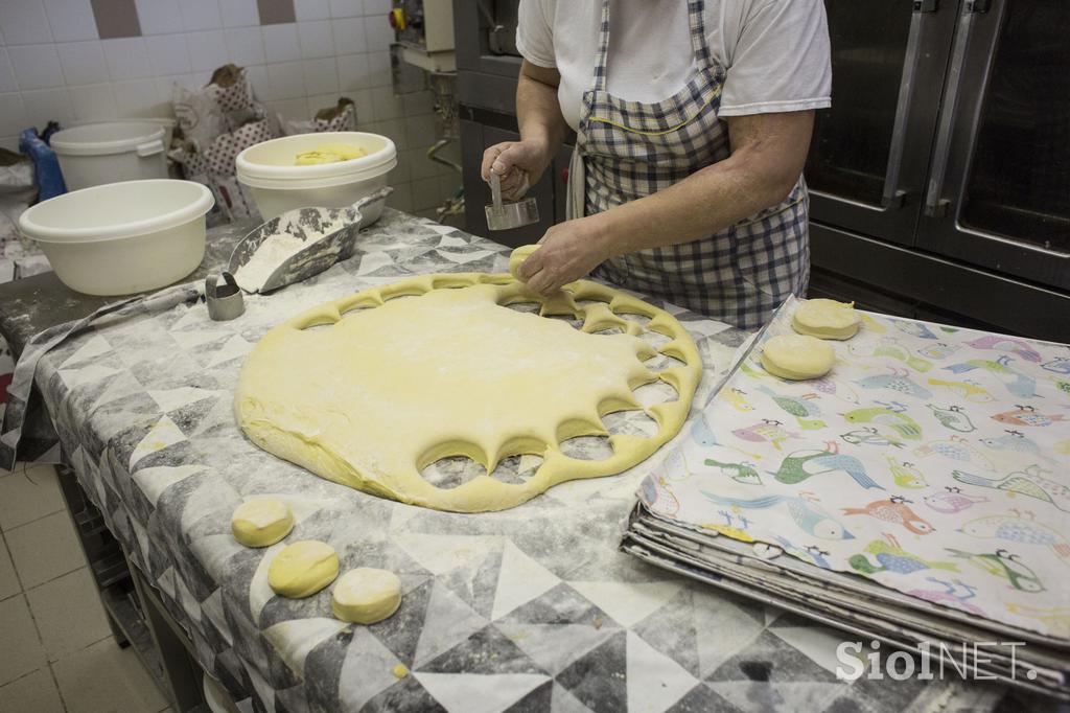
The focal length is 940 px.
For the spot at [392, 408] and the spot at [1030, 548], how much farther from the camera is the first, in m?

0.33 m

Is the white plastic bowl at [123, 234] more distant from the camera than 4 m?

nope

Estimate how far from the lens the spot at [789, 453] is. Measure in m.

1.32 m

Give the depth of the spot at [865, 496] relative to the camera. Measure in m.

1.25 m

